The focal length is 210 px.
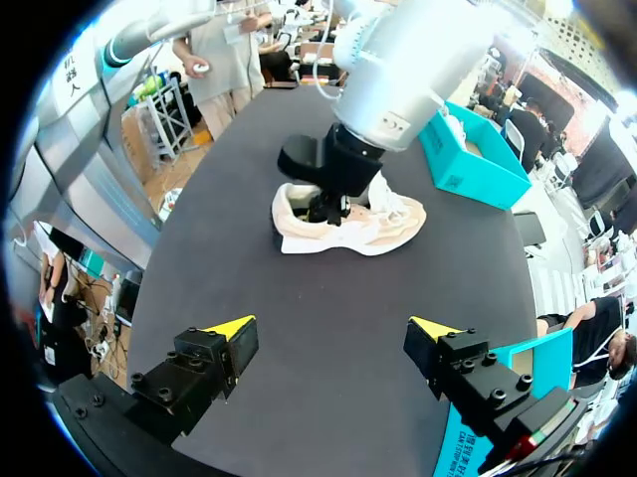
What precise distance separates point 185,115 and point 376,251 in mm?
2335

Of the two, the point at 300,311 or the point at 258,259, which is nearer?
the point at 300,311

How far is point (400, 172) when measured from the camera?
0.503 metres

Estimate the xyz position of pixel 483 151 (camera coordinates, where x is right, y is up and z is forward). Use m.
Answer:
(0.593, 0.368, 0.611)

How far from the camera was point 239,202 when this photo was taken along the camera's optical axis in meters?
0.413

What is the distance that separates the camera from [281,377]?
274 mm

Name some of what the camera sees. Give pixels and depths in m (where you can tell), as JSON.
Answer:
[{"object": "teal box", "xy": [474, 150]}, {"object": "shoe", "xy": [362, 227], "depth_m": 0.332}]

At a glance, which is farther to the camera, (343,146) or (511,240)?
(511,240)

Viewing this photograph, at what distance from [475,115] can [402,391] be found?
0.898 meters

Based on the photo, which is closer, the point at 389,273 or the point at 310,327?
the point at 310,327

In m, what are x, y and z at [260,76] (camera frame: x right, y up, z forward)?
(-0.376, 0.871, 0.770)

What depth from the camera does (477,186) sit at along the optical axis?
0.451 metres

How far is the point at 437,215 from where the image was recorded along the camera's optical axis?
451mm

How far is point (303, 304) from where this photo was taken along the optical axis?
0.333m

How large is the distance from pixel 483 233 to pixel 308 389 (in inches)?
20.91

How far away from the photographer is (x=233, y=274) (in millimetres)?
341

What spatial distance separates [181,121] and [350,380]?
249.3 cm

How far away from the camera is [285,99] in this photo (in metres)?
0.655
